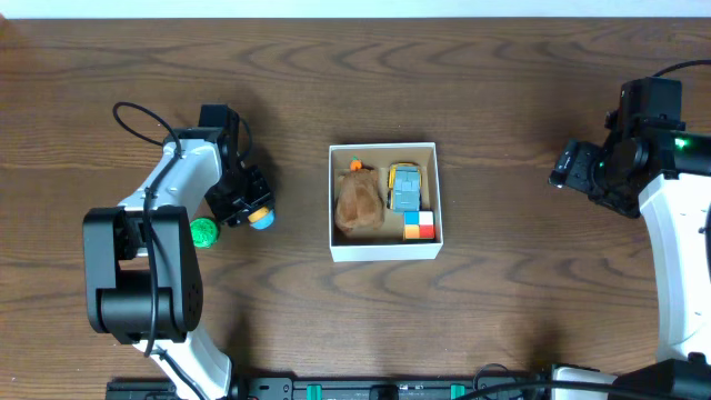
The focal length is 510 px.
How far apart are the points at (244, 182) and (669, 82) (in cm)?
57.8
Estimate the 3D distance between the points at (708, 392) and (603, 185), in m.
0.297
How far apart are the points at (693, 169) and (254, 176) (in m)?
0.605
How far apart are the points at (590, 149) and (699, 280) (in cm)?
28.1
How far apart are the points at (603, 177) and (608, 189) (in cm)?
1.8
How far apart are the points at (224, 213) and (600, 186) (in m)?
0.555
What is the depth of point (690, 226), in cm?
45.6
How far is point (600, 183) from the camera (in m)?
0.639
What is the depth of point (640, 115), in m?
0.568
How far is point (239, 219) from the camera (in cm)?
83.6
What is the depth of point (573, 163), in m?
0.678
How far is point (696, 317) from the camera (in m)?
0.418
